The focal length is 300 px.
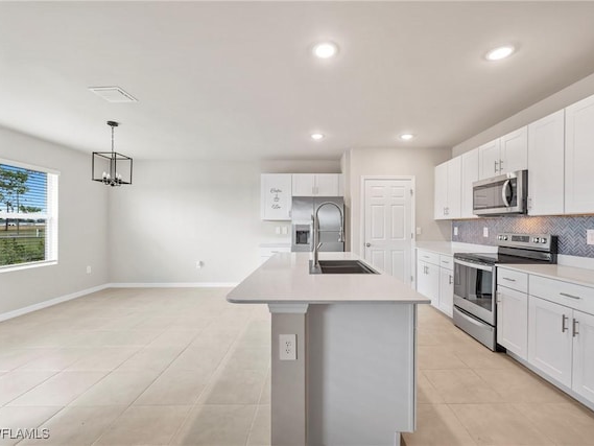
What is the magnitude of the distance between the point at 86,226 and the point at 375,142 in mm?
5130

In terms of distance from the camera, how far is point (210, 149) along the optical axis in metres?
5.08

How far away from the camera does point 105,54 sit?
7.42 feet

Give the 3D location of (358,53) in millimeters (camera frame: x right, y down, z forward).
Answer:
(453, -1234, 2168)

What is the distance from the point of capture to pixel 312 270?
2.20 m

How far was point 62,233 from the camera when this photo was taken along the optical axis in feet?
16.2

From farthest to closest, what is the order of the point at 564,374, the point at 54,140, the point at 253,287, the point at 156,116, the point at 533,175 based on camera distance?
the point at 54,140
the point at 156,116
the point at 533,175
the point at 564,374
the point at 253,287

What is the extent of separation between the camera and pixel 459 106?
309 centimetres

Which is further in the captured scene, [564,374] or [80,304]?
[80,304]

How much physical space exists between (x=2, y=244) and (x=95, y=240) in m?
1.58

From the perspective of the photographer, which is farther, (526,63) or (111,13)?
(526,63)

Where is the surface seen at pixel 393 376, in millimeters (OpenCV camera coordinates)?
(513, 816, 1570)

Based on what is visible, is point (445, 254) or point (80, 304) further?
point (80, 304)

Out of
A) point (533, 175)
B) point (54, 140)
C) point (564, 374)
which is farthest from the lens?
point (54, 140)

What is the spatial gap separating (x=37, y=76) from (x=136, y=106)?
79 cm

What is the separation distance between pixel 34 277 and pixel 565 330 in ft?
20.0

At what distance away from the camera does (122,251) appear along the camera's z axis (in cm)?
602

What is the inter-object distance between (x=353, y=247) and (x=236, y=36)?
3508 mm

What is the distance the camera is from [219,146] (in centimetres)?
487

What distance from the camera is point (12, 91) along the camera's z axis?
115 inches

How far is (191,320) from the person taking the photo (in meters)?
3.96

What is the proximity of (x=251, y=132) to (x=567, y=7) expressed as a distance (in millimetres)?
3258

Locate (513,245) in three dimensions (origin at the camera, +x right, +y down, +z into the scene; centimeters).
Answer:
(238, 25, 318)
